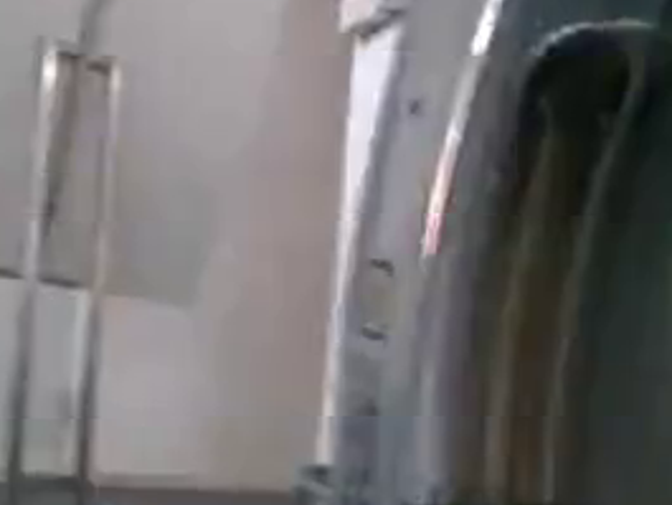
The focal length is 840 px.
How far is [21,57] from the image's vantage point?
3.775ft

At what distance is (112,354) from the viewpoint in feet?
8.226

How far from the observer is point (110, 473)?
2.466 m

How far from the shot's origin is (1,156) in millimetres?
1150
